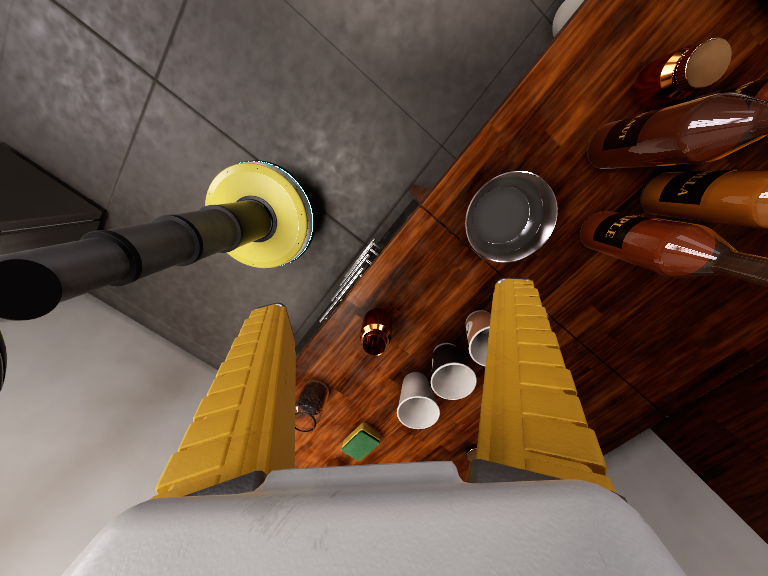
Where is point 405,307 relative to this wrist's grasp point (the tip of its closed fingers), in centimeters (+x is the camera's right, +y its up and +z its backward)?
(4.5, -2.9, -45.2)

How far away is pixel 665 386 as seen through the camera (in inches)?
26.09

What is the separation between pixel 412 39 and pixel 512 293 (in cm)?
146.7

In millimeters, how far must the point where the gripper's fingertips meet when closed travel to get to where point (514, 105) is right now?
498

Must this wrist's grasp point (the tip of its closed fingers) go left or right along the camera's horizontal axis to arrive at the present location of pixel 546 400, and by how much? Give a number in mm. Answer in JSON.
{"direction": "right", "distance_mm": 37}

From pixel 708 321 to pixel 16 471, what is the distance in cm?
219.7

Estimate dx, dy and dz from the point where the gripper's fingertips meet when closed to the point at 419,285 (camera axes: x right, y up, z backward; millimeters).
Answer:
(74, 20, -432)

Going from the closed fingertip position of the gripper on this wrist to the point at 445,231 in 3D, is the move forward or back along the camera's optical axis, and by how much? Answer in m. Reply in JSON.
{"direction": "forward", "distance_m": 0.387}

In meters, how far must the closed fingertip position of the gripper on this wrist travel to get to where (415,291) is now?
0.442

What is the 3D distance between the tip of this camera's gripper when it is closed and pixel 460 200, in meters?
0.433

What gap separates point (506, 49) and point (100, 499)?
2473 millimetres

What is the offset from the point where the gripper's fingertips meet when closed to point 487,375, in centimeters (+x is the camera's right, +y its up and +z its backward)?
(2.8, -1.2, 8.4)

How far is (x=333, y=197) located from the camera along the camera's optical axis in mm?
1406

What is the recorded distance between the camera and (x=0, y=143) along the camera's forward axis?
4.557 ft

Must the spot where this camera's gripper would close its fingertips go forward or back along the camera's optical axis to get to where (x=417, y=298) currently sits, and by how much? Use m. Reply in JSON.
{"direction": "forward", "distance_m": 0.443}

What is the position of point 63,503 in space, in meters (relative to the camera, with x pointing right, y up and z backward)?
(-1.207, -0.811, -1.041)

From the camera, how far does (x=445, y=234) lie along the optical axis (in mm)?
557

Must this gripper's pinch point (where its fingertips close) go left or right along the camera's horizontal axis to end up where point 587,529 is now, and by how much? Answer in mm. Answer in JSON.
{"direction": "right", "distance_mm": 22}

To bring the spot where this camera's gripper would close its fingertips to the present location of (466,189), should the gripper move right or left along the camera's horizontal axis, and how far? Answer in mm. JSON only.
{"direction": "right", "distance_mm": 153}

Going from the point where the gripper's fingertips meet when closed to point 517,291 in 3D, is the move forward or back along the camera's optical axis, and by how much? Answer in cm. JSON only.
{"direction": "back", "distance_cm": 3.6}
